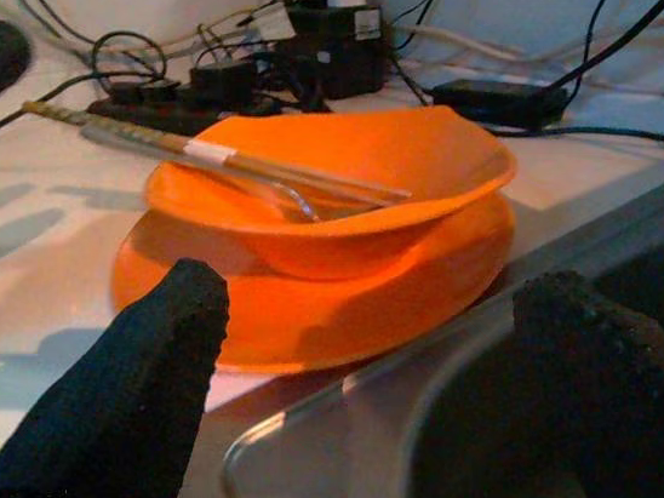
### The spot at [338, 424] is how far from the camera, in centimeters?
17.9 cm

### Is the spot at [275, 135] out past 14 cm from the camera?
yes

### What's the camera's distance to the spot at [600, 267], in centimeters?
26.7 cm

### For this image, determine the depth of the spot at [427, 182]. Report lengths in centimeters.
28.9 cm

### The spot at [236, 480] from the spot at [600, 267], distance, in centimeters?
22.1 cm

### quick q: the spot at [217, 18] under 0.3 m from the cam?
no

